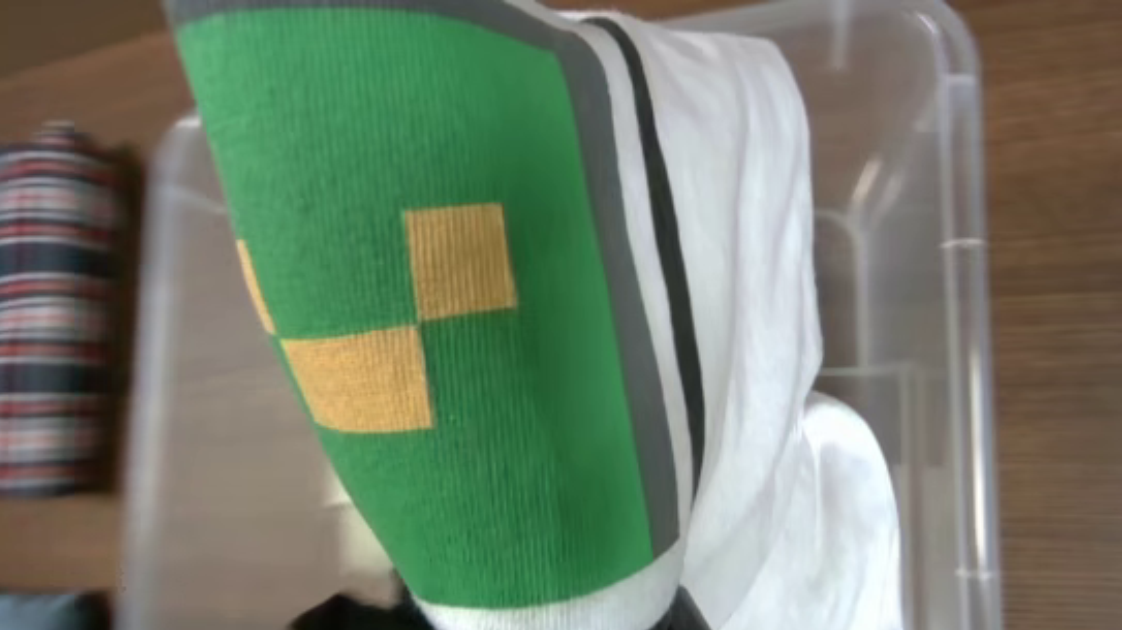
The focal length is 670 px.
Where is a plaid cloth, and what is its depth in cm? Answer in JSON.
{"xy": [32, 207], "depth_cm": 39.4}
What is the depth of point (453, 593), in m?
0.065
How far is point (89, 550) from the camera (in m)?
0.419
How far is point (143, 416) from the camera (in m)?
0.244
